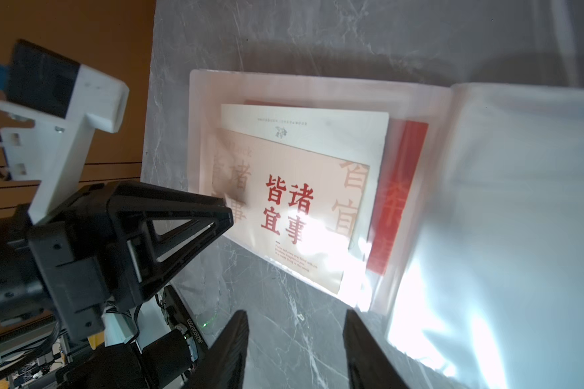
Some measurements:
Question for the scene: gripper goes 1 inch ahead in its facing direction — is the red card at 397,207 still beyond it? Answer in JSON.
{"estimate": true}
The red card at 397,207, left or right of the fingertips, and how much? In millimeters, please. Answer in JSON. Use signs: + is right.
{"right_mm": 63}
